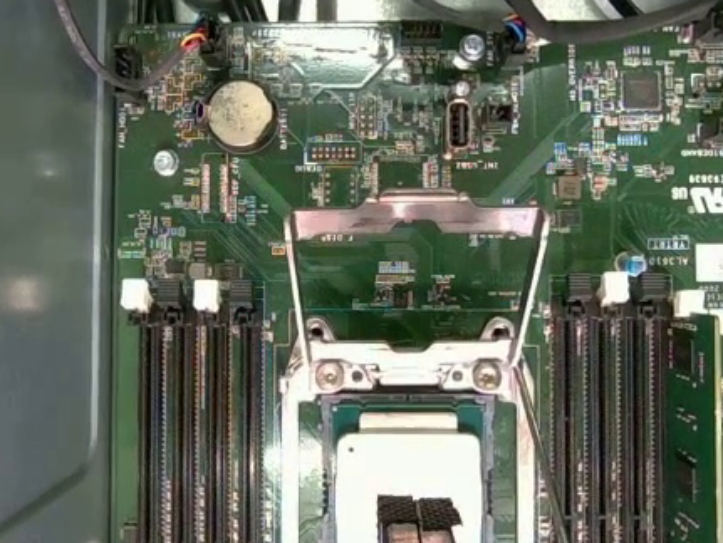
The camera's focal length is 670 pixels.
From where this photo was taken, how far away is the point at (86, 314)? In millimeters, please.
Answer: About 194 millimeters from the camera.
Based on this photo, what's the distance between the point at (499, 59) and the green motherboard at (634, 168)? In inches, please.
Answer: Around 2.1 inches.
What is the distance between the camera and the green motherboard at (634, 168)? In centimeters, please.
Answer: It's about 20.1 centimeters away.
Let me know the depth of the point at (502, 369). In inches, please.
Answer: The depth is 7.7 inches.
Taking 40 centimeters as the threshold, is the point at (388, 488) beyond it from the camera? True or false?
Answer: False
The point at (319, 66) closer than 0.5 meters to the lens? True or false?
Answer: True
